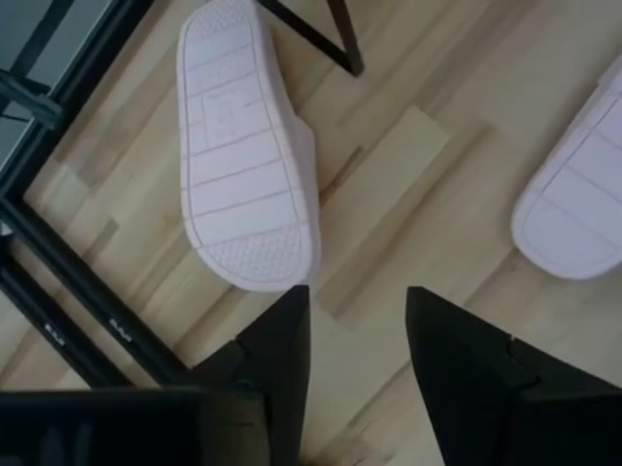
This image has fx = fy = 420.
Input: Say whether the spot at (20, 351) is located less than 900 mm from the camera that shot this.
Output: Yes.
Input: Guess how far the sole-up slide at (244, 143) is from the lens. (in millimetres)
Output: About 306 mm.
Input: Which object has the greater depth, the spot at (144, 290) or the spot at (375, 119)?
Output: The spot at (144, 290).
